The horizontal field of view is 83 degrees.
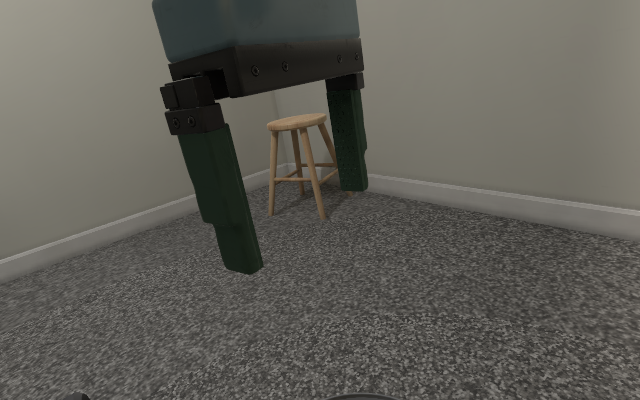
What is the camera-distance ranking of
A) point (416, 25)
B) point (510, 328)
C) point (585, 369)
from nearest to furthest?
1. point (585, 369)
2. point (510, 328)
3. point (416, 25)

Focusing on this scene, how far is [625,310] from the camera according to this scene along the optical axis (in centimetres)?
85.5

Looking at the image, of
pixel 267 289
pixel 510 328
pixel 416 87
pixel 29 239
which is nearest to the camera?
pixel 510 328

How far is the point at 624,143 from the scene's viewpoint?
1063mm

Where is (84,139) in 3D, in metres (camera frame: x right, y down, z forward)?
(-1.110, -0.285, 1.697)

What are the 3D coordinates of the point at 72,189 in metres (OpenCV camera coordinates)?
(-1.167, -0.050, 1.697)

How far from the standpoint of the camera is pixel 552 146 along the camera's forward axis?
47.62 inches

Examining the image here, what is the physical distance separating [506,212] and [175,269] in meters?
1.320

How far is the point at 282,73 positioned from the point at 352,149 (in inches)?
4.06

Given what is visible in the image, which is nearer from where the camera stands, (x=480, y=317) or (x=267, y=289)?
(x=480, y=317)

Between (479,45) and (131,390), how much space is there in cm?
149.1

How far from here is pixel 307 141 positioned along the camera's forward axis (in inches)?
64.17

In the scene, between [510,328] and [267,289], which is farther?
[267,289]

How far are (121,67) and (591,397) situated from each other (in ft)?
6.836

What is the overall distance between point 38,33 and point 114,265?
3.412 feet

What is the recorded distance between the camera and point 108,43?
1698mm

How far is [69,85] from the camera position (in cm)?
162.8

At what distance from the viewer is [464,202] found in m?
1.519

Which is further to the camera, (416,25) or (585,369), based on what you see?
(416,25)

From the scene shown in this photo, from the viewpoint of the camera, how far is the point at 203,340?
0.999 metres

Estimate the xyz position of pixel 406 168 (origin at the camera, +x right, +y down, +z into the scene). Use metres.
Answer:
(0.411, -0.150, 1.710)

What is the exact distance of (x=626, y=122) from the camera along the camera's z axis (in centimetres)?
104.4

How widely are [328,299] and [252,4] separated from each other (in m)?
1.011
